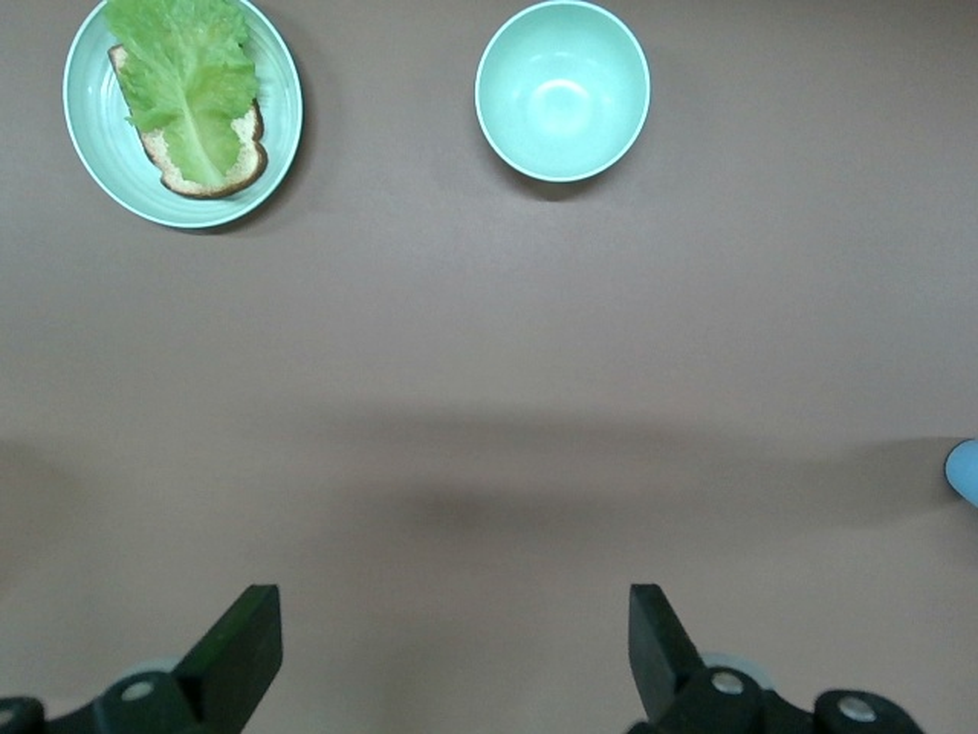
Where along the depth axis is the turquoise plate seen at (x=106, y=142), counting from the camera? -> 50.7 cm from the camera.
